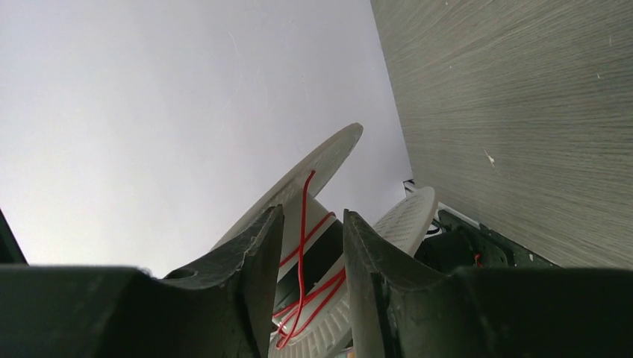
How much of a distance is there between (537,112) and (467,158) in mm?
156

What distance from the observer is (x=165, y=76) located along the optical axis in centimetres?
71.6

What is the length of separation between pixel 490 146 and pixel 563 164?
0.336ft

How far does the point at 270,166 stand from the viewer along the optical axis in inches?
30.06

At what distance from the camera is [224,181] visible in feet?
2.507

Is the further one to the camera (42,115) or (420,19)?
(42,115)

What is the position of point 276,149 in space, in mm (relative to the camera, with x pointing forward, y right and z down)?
(757, -98, -72)

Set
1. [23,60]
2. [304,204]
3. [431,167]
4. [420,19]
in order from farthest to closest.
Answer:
[23,60] → [431,167] → [420,19] → [304,204]

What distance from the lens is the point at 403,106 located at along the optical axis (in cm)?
62.8

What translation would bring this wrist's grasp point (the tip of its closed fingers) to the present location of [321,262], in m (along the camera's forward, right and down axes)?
(0.053, 0.005, 0.035)

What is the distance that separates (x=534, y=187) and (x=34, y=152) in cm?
95.4

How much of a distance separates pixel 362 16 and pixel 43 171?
2.655 ft

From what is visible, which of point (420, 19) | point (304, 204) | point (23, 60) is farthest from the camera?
point (23, 60)

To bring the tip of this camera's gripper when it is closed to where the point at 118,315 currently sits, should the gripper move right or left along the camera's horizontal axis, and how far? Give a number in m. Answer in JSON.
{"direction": "left", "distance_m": 0.018}

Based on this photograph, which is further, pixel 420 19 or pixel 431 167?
pixel 431 167

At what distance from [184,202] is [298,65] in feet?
1.375

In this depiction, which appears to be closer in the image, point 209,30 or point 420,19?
point 420,19

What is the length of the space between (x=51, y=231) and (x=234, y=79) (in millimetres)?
570

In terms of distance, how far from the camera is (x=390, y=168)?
2.561ft

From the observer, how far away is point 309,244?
20.0cm

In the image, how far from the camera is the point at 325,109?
746 mm

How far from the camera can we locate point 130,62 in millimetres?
707

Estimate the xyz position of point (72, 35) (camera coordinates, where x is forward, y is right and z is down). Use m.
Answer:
(0.692, -0.532, -0.314)

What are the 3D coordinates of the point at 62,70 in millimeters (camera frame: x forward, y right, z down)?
(702, -563, -241)

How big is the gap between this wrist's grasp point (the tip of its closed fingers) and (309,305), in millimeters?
82

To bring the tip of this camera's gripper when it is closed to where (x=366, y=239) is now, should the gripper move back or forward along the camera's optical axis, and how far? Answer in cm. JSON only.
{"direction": "back", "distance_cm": 4.6}

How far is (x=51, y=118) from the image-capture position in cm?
71.7
